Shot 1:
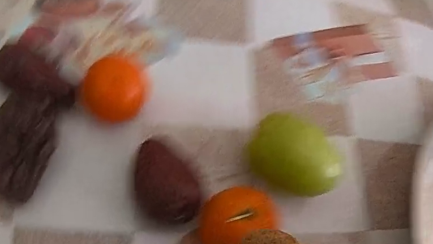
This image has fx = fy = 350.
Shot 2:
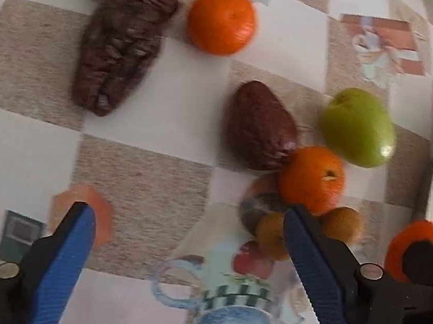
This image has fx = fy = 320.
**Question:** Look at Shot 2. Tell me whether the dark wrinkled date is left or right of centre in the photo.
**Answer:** left

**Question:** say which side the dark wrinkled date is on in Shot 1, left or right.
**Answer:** left

